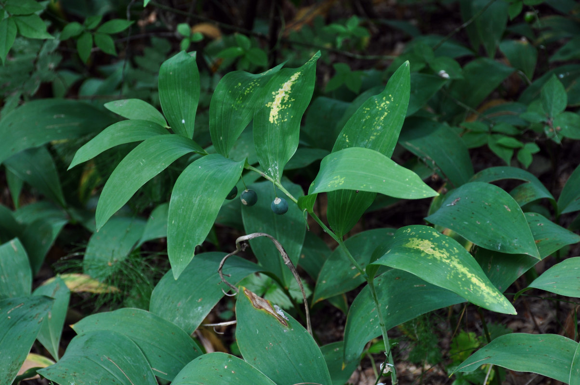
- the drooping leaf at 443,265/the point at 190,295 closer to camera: the drooping leaf at 443,265
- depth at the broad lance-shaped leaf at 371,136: 13 inches
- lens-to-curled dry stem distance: 14 inches
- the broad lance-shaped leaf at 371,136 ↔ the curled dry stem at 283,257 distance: 4 inches
